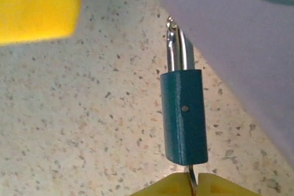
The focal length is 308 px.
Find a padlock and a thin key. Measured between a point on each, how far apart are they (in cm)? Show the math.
Padlock: pixel (183, 116), depth ≈ 8.2 cm
Thin key: pixel (192, 179), depth ≈ 8.5 cm
Offset across the image ≈ 1.8 cm
Depth offset = 8.5 - 8.2 = 0.3 cm
Distance = sqrt(offset across the image^2 + depth offset^2) = sqrt(1.8^2 + 0.3^2) = 1.8 cm
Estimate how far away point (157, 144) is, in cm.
14.3
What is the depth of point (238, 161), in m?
0.120
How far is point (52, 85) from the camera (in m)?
0.199
